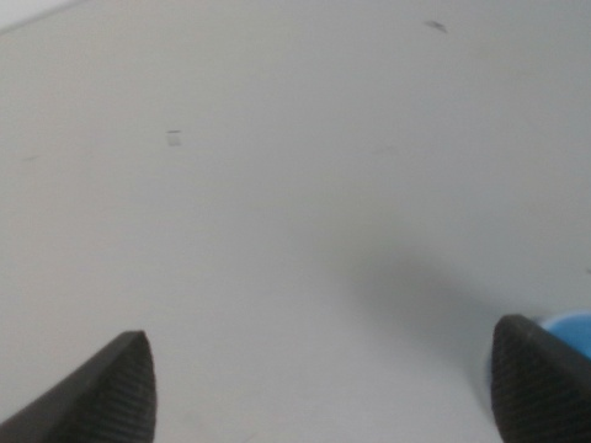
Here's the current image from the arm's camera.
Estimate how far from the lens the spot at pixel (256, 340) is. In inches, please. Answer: It's 15.1 in away.
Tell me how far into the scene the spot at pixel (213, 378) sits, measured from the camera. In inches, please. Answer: 15.0 in, roughly.
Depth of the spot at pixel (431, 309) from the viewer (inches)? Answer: The spot at pixel (431, 309) sits about 14.9 in away.
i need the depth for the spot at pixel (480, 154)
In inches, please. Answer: Roughly 16.0 in from the viewpoint.
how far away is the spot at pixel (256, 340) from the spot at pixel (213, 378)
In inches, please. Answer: Roughly 1.5 in in a straight line.
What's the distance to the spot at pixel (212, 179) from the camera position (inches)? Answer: 16.6 in from the camera.
